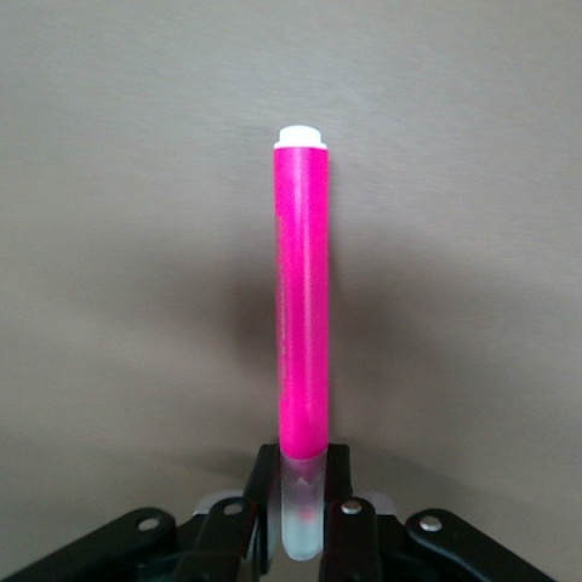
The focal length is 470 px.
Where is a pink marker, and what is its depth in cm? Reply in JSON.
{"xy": [300, 150], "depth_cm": 12.5}
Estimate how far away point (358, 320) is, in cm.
15.1
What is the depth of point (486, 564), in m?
0.095
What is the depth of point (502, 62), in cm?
13.4
